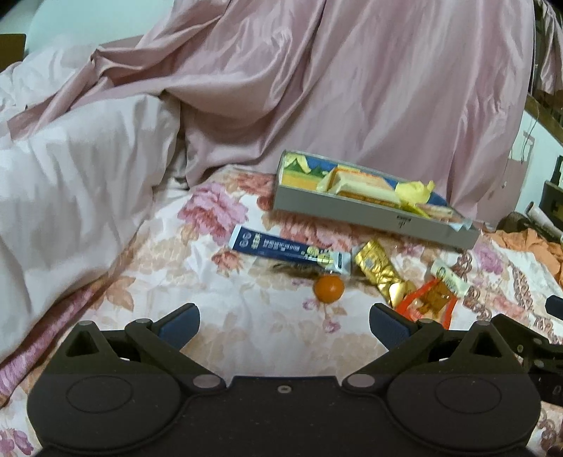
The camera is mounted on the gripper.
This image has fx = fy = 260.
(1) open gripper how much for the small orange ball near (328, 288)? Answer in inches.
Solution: 1.5 in, roughly.
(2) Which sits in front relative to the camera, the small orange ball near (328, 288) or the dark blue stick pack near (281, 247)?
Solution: Closer: the small orange ball
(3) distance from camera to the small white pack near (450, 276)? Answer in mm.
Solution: I'd estimate 368 mm.
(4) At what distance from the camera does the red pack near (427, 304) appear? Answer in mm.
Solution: Depth: 326 mm.
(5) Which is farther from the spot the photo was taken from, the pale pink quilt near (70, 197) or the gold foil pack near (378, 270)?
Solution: The gold foil pack is farther.
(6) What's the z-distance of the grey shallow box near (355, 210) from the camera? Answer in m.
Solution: It's 0.335 m away.
